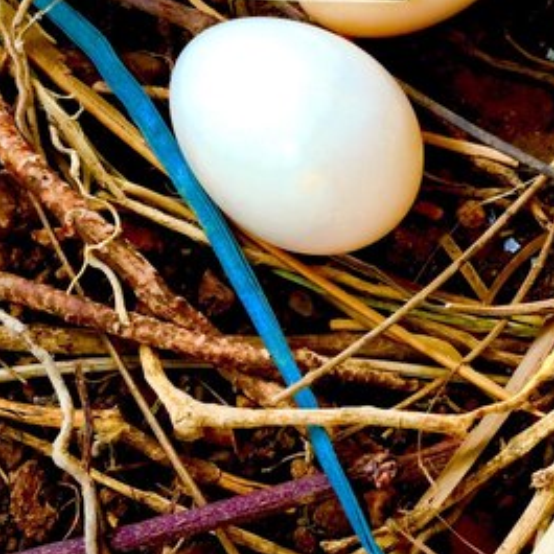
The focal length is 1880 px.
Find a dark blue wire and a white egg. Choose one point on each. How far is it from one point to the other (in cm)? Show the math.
Dark blue wire: at (281, 360), depth ≈ 26.2 cm
White egg: at (297, 134), depth ≈ 25.2 cm
Gap across the image ≈ 3.1 cm
Depth gap = 26.2 - 25.2 = 1.0 cm
Distance = √(gap across the image² + depth gap²) = √(3.1² + 1.0²) = 3.3 cm
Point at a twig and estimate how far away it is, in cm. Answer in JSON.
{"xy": [76, 552], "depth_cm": 25.8}
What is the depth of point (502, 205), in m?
0.278
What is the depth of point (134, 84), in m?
0.271
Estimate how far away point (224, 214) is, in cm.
26.9
